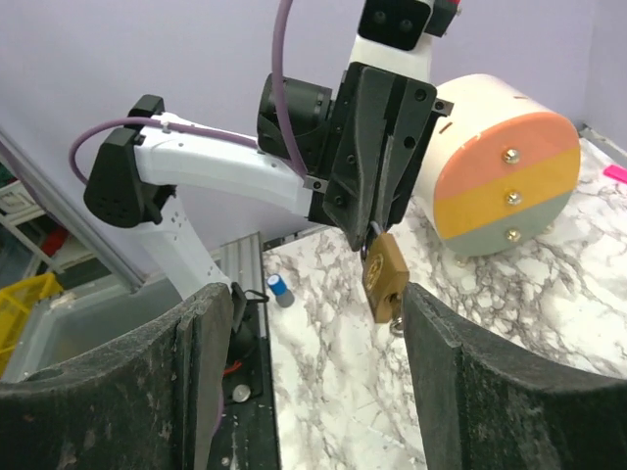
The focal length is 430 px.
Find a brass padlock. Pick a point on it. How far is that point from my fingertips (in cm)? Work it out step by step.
Where the fingertips would meet: at (315, 291), depth ~ 14.9 cm
Brass padlock: at (384, 264), depth ~ 21.1 cm
Forward = object depth - fingertip depth = 21.1 - 14.9 = 6.2 cm
Right of the fingertips ~ 3.2 cm
Down from the fingertips ~ -0.5 cm
Total distance = sqrt(forward**2 + right**2 + down**2) = sqrt(6.2**2 + 3.2**2 + (-0.5)**2) = 7.0 cm
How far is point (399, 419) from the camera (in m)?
0.581
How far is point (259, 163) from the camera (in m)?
0.410
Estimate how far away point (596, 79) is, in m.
0.825
